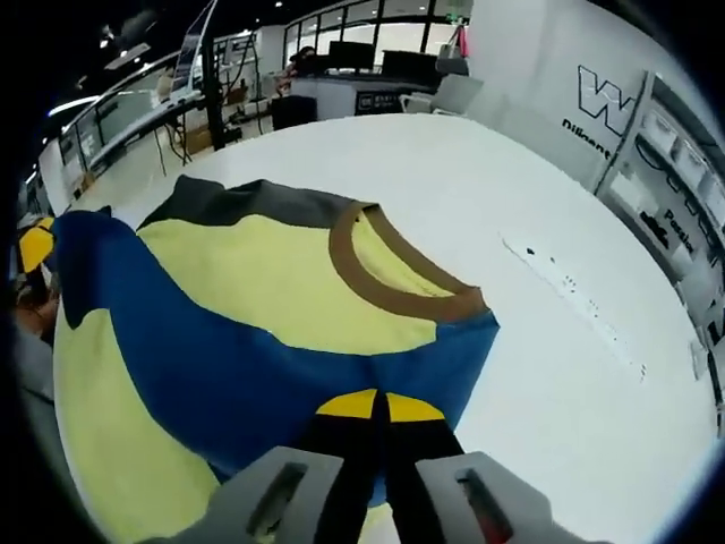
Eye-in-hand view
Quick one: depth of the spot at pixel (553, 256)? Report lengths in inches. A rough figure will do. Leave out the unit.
9

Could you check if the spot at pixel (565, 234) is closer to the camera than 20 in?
Yep.

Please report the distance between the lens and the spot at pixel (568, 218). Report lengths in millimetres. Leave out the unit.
299

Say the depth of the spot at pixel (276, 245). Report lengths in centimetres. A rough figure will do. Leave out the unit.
18

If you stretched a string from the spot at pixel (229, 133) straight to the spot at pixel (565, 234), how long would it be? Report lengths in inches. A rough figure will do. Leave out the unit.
152

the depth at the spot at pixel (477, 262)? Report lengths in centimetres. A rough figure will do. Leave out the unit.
20

